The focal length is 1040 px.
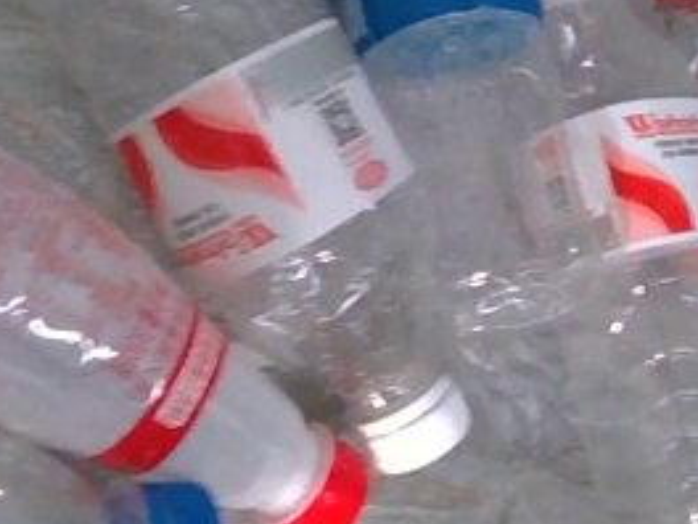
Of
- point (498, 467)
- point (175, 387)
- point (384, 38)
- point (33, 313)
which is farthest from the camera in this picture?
point (498, 467)

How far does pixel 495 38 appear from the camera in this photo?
1.060 ft

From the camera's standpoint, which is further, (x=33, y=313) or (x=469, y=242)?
(x=469, y=242)

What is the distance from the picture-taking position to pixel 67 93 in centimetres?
29.9

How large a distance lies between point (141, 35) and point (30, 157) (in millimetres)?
52

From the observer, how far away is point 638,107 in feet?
1.09

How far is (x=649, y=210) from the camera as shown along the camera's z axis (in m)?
0.33

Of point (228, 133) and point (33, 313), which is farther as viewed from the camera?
point (228, 133)

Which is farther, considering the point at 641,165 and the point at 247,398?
the point at 641,165

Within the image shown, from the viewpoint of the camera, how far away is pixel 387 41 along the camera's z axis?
0.32 meters

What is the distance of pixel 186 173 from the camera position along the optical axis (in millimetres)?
265

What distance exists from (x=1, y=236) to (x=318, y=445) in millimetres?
103

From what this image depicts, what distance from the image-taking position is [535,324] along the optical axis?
0.37 m

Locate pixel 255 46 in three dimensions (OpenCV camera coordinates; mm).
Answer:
(-23, -54, 259)

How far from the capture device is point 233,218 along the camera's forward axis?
264mm

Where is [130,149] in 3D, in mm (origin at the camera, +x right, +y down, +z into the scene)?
(-57, -30, 276)

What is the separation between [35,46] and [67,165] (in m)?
0.04

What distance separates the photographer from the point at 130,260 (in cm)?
25.0

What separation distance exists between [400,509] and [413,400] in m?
0.05

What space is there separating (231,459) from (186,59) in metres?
0.10

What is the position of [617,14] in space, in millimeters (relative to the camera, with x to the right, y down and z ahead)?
(95, -88, 358)

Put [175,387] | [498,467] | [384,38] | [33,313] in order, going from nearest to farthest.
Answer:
[33,313]
[175,387]
[384,38]
[498,467]

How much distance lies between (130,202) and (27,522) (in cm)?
10.2
